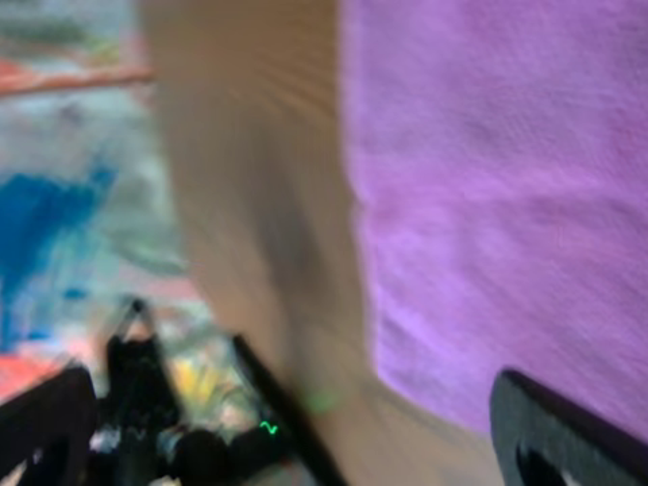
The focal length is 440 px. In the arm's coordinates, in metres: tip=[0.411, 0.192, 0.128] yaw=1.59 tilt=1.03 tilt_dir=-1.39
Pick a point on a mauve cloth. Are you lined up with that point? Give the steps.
Mauve cloth: at (532, 108)
Going straight down, the gripper lands at: (618, 234)
Gap right in the image ≈ -0.042 m
Gap up in the image ≈ 0.034 m
Image right, in the arm's axes = (cos(yaw), sin(yaw)) = (cos(1.59), sin(1.59)) = (-0.019, 1.000)
Image up, in the arm's axes = (-sin(yaw), cos(yaw)) = (-1.000, -0.019)
Move = gap right * image right + gap up * image up = -0.042 * (-0.019, 1.000) + 0.034 * (-1.000, -0.019) = (-0.033, -0.043) m
New position = tip + move = (0.411, 0.192) + (-0.033, -0.043) = (0.378, 0.149) m
Length of the move = sqrt((-0.033)^2 + (-0.043)^2) = 0.054 m
Lined up (within 0.02 m)? 0.054 >= 0.02, so no
